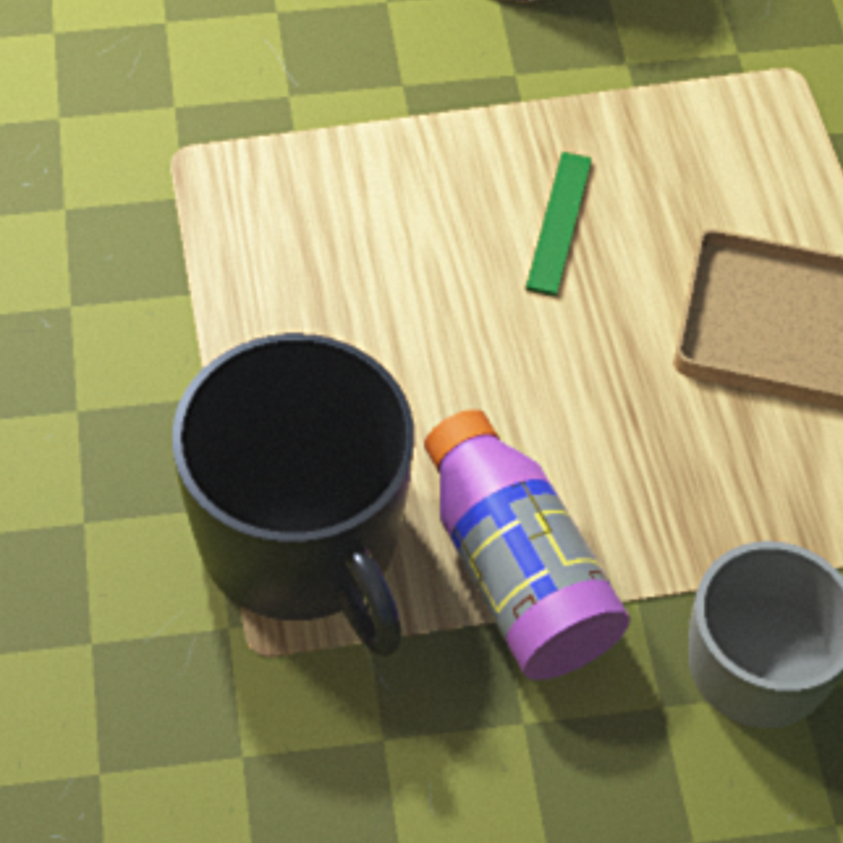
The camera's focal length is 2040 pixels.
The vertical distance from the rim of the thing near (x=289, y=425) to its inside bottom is 7.7 centimetres.
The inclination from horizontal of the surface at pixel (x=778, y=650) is 0°.
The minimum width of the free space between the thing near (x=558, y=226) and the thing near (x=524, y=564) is 8.9 centimetres.
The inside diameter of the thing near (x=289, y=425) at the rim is 8.9 centimetres.
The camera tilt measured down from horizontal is 58°.
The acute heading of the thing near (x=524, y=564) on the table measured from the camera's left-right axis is 64°.
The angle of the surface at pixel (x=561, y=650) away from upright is 0°.
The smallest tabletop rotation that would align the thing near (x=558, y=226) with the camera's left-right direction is 76°.
